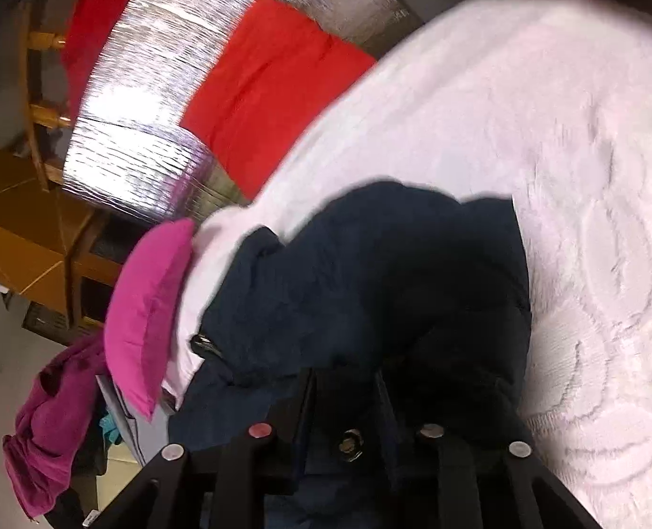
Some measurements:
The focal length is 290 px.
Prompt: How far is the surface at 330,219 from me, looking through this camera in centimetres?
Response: approximately 20.0 centimeters

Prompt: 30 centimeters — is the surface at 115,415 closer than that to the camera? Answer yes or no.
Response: no

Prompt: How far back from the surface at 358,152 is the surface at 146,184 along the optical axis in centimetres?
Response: approximately 49.0 centimeters

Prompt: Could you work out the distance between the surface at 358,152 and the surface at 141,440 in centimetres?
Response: approximately 84.2 centimeters

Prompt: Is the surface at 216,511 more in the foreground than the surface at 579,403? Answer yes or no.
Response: yes

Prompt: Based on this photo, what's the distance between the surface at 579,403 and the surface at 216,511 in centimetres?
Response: approximately 13.3 centimeters

